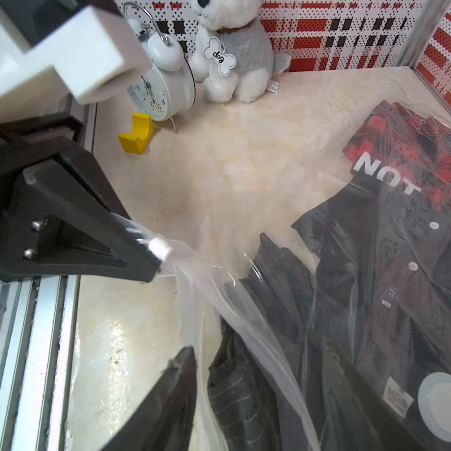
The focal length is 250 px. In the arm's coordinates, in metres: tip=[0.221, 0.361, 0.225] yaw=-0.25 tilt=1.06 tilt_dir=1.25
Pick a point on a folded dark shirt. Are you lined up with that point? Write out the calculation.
Folded dark shirt: at (401, 293)
Spot straight below the gripper: (232, 392)
Offset right in the image ≈ 0.196 m
Offset up in the image ≈ 0.096 m
Image right, in the arm's axes = (cos(yaw), sin(yaw)) = (cos(-0.25), sin(-0.25)) = (0.969, -0.247)
Image up, in the arm's axes = (-sin(yaw), cos(yaw)) = (0.247, 0.969)
Move = offset right · image right + offset up · image up = 0.196 · (0.969, -0.247) + 0.096 · (0.247, 0.969) = (0.214, 0.045) m
Goal = tip + move = (0.221, 0.361) + (0.214, 0.045) = (0.435, 0.406) m
Length of the move = √(0.214² + 0.045²) = 0.219 m
Lined up (within 0.02 m)? 0.219 ≥ 0.02, so no
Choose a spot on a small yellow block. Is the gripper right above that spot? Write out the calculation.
Small yellow block: at (135, 133)
Spot straight below the gripper: (232, 392)
Offset right in the image ≈ -0.184 m
Offset up in the image ≈ 0.340 m
Image right, in the arm's axes = (cos(yaw), sin(yaw)) = (cos(-0.25), sin(-0.25)) = (0.969, -0.247)
Image up, in the arm's axes = (-sin(yaw), cos(yaw)) = (0.247, 0.969)
Move = offset right · image right + offset up · image up = -0.184 · (0.969, -0.247) + 0.340 · (0.247, 0.969) = (-0.094, 0.375) m
Goal = tip + move = (0.221, 0.361) + (-0.094, 0.375) = (0.127, 0.736) m
Length of the move = √((-0.094)² + 0.375²) = 0.387 m
Lined up (within 0.02 m)? 0.387 ≥ 0.02, so no
